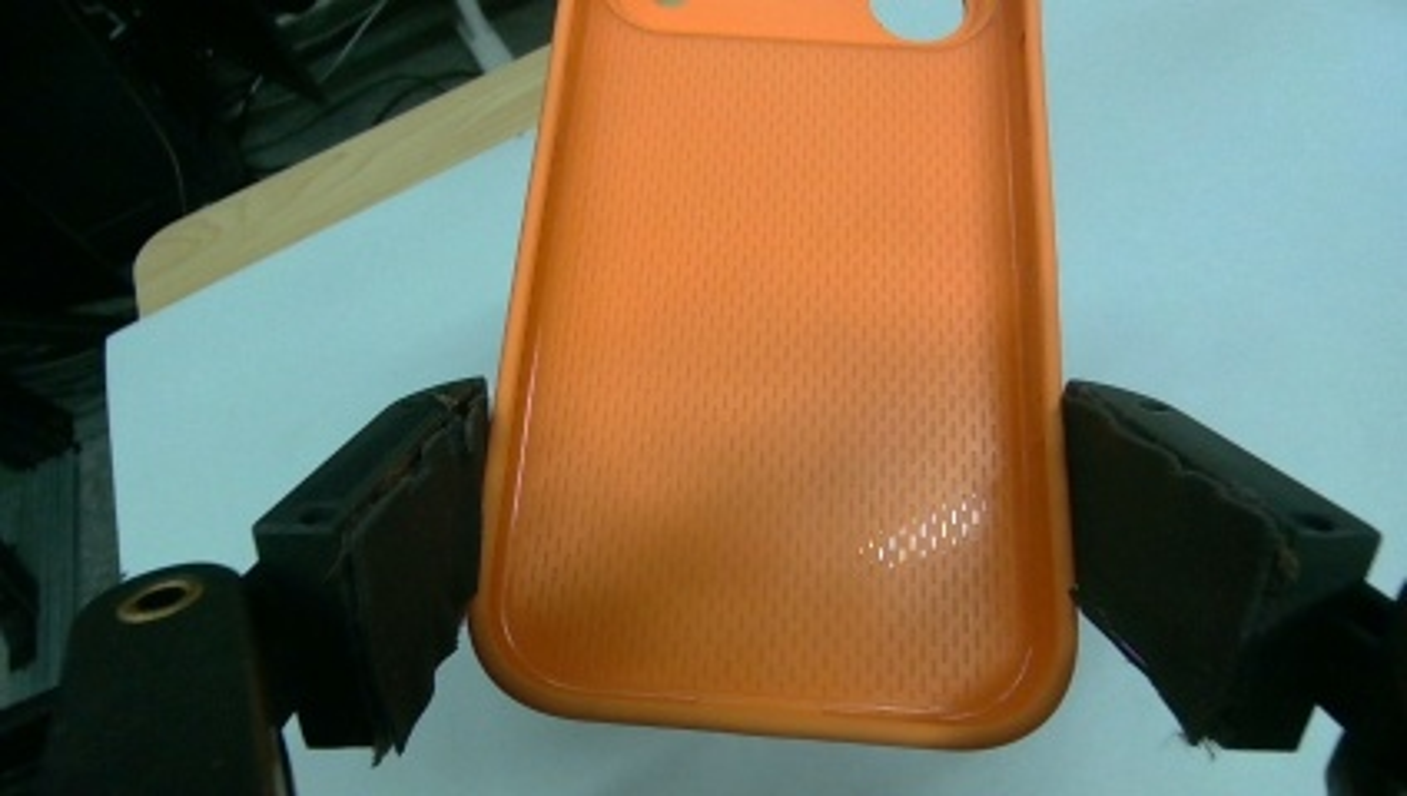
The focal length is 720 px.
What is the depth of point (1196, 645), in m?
0.06
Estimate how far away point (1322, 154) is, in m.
0.25
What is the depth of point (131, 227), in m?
1.16
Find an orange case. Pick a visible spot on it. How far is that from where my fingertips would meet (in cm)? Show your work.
Where the fingertips would meet: at (764, 446), depth ≈ 11.4 cm
Orange case: at (778, 535), depth ≈ 8.8 cm
Ahead = object depth - fingertip depth = 8.8 - 11.4 = -2.6 cm
Right of the fingertips ≈ -0.1 cm
Down from the fingertips ≈ 0.9 cm
Distance = √(ahead² + right² + down²) = √((-2.6)² + (-0.1)² + 0.9²) = 2.8 cm
